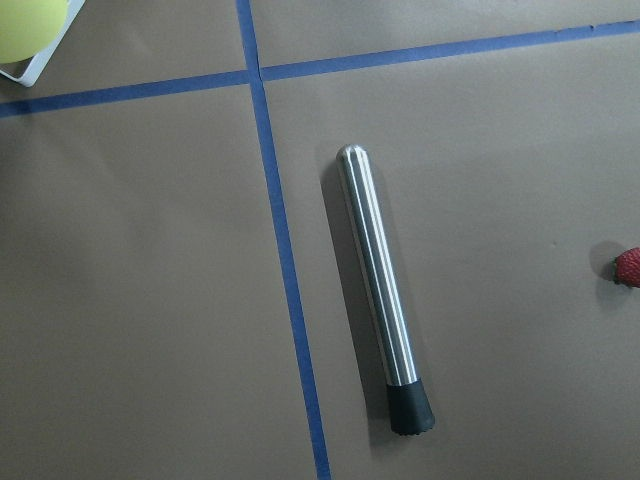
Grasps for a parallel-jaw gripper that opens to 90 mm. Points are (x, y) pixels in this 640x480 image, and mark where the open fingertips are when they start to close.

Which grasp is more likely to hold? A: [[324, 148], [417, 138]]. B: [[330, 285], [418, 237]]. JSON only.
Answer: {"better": "B", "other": "slips"}

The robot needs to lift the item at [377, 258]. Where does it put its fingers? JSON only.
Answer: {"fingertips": [[350, 293], [408, 280]]}

